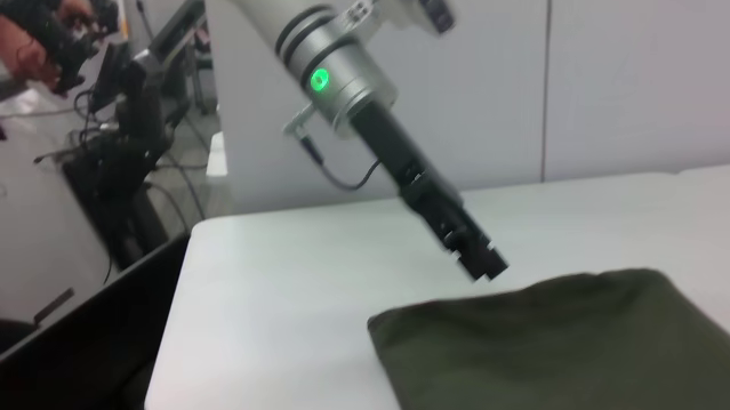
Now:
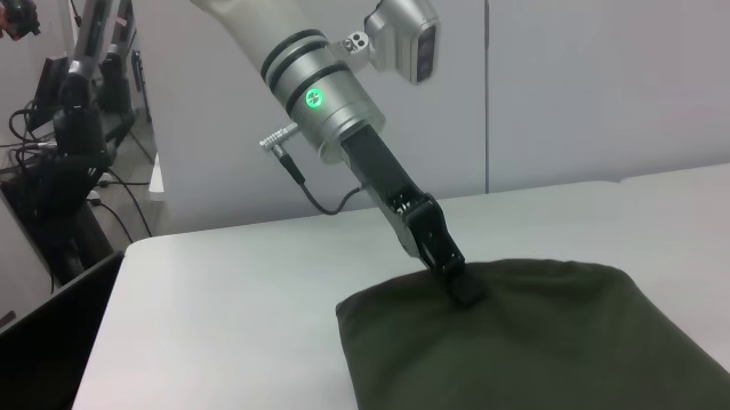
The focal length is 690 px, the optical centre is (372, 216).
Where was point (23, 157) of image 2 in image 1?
[85, 138]
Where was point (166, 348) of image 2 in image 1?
[236, 324]
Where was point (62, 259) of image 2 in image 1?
[119, 239]
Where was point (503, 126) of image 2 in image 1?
[562, 115]
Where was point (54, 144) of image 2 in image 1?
[116, 126]
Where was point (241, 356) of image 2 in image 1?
[308, 334]
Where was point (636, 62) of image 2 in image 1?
[702, 52]
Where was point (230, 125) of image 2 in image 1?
[292, 110]
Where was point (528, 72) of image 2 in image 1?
[590, 61]
